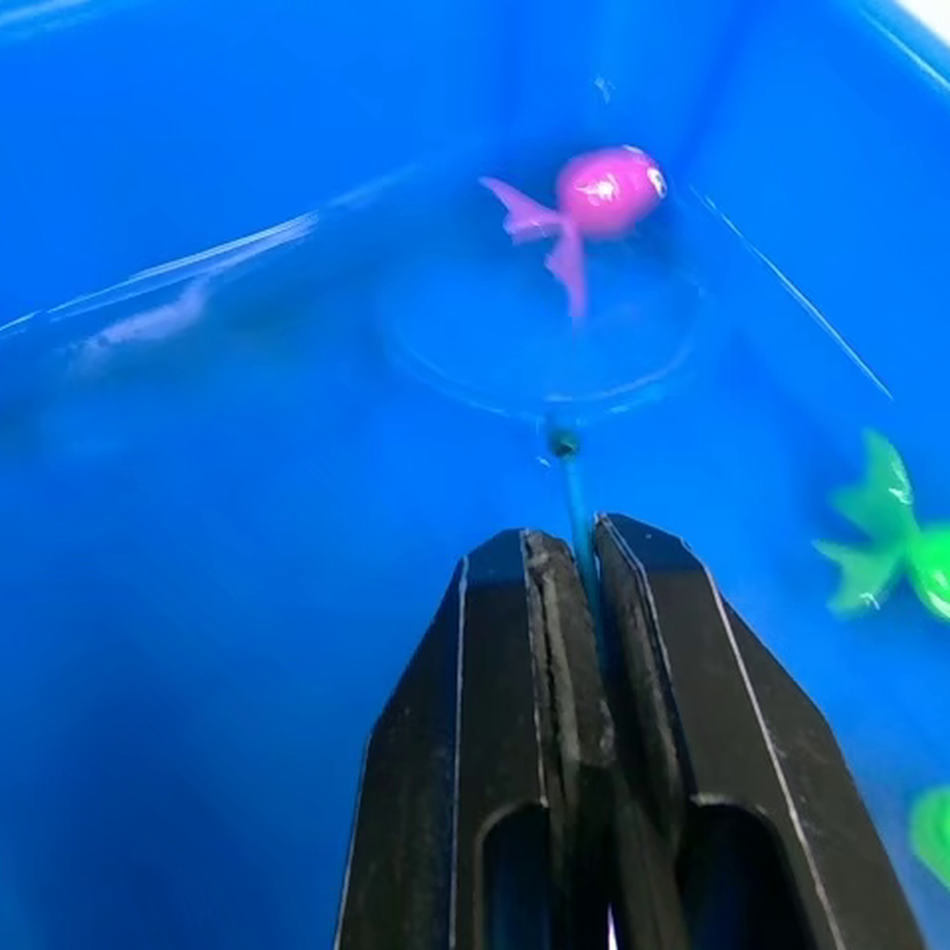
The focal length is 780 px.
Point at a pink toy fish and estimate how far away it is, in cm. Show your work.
Pixel: (612, 187)
Edges: (545, 237), (647, 159)
Span in pixels = sqrt((647 - 545)**2 + (237 - 159)**2) = 128 px
Real span ~ 2.6 cm
Depth = focal length * real span / span in pixels = 780 * 2.6 / 128 = 15.8 cm
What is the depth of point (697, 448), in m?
0.149
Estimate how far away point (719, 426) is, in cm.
15.1
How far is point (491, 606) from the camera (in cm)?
7.2
